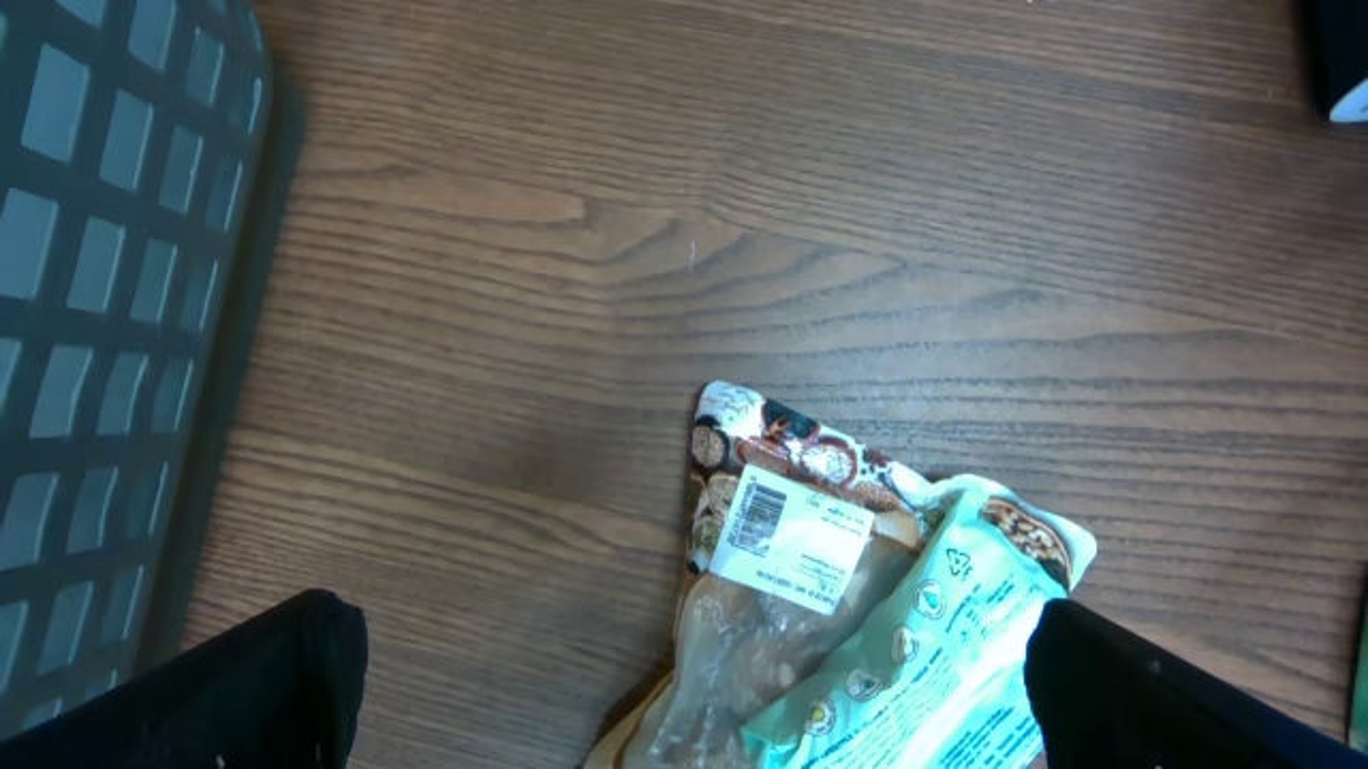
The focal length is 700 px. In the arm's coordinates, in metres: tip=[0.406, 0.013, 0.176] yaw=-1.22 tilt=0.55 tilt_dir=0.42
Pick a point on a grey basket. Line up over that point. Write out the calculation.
Grey basket: at (135, 75)
Spot straight below the gripper: (702, 521)
Offset right in the picture: about -0.156 m
Offset up in the picture: about 0.126 m
Picture right, in the arm's axes = (cos(yaw), sin(yaw)) = (cos(-1.22), sin(-1.22)) = (0.344, -0.939)
Picture up, in the arm's axes = (-sin(yaw), cos(yaw)) = (0.939, 0.344)
Move = offset right * picture right + offset up * picture up = -0.156 * (0.344, -0.939) + 0.126 * (0.939, 0.344) = (0.065, 0.190) m
Target = tip + move = (0.406, 0.013) + (0.065, 0.190) = (0.471, 0.203) m
Distance to move = sqrt(0.065^2 + 0.190^2) = 0.201 m
Lined up to begin with (within 0.02 m)? 0.201 >= 0.02, so no
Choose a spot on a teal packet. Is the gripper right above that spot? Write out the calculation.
Teal packet: at (909, 701)
Spot straight below the gripper: (702, 521)
Offset right in the picture: about 0.067 m
Offset up in the picture: about -0.054 m
Picture right, in the arm's axes = (cos(yaw), sin(yaw)) = (cos(-1.22), sin(-1.22)) = (0.344, -0.939)
Picture up, in the arm's axes = (-sin(yaw), cos(yaw)) = (0.939, 0.344)
Move = offset right * picture right + offset up * picture up = 0.067 * (0.344, -0.939) + (-0.054) * (0.939, 0.344) = (-0.028, -0.081) m
Target = tip + move = (0.406, 0.013) + (-0.028, -0.081) = (0.378, -0.068) m
Distance to move = sqrt((-0.028)^2 + (-0.081)^2) = 0.086 m
Lined up (within 0.02 m)? 0.086 >= 0.02, so no
